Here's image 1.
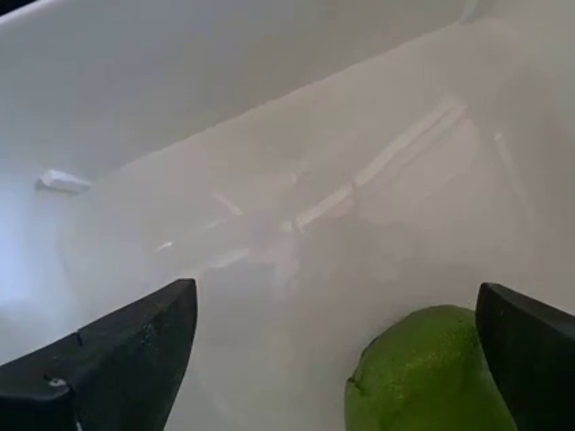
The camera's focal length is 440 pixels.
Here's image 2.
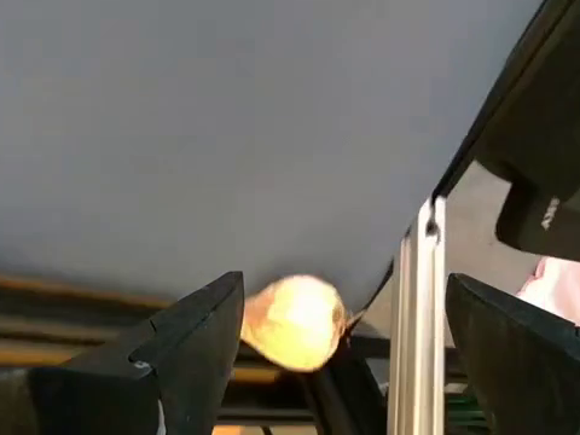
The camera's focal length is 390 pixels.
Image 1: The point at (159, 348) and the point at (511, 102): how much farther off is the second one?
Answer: With the point at (159, 348) set to zero depth, the point at (511, 102) sits at 0.067 meters.
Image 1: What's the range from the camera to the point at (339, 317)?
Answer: The point at (339, 317) is at a depth of 0.155 meters.
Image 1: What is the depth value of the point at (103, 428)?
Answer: The distance between the lens and the point at (103, 428) is 0.066 meters.
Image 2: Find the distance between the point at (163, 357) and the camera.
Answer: The z-distance from the camera to the point at (163, 357) is 0.063 meters.
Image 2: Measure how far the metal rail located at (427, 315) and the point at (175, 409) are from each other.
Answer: The metal rail located at (427, 315) and the point at (175, 409) sit about 0.157 meters from each other.
